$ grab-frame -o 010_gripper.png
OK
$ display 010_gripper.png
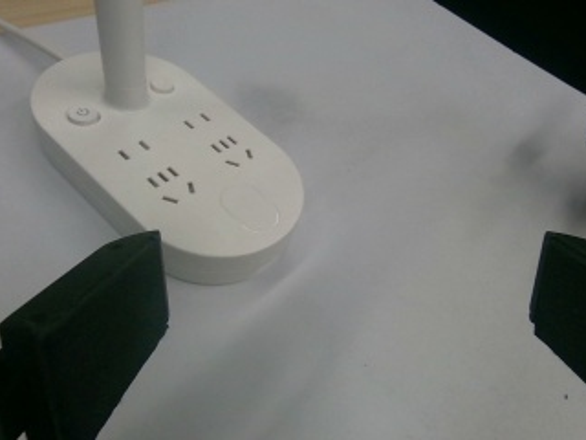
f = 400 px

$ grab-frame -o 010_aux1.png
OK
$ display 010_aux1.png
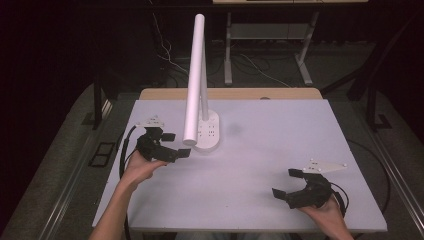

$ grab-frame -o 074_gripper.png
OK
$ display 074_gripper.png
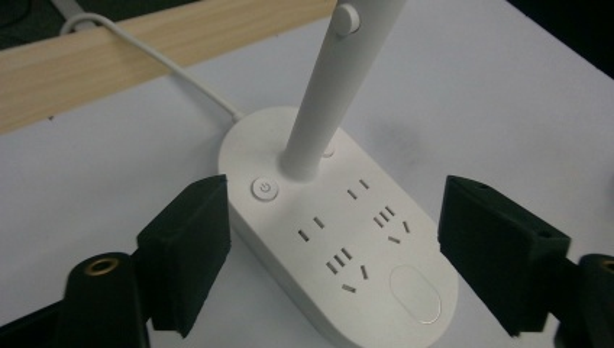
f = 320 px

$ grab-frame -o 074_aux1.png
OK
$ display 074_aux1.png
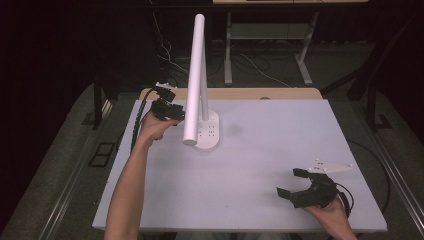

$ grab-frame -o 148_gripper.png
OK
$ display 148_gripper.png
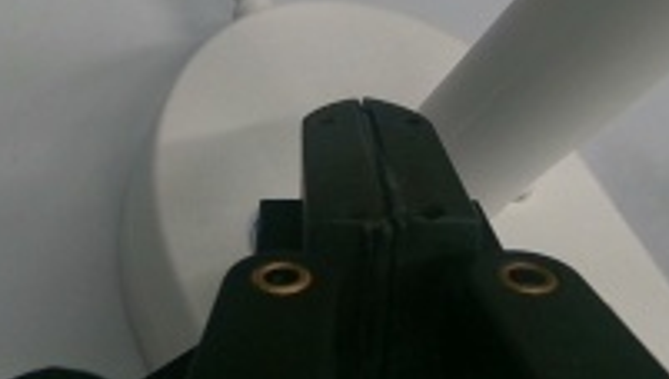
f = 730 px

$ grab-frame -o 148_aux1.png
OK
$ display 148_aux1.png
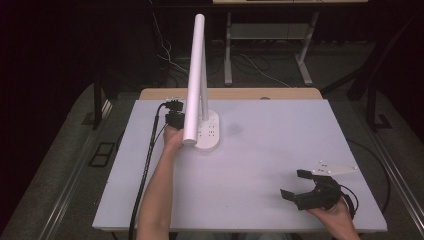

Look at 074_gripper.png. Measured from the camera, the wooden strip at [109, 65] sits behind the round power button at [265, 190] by 3 inches.
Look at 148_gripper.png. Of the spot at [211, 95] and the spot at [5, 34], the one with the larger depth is the spot at [5, 34].
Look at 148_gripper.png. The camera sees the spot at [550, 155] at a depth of 4 inches.
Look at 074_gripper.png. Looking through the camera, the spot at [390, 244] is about 8 inches away.
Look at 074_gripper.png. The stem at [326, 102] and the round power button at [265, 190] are 3 inches apart.
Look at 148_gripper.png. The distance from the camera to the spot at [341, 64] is 6 inches.
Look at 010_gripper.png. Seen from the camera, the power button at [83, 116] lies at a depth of 9 inches.
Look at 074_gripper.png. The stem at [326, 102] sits 6 inches from the camera.
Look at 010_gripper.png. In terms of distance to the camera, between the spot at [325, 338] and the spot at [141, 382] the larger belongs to the spot at [325, 338].
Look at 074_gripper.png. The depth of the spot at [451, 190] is 4 inches.
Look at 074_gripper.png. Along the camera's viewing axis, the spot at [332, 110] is 6 inches out.
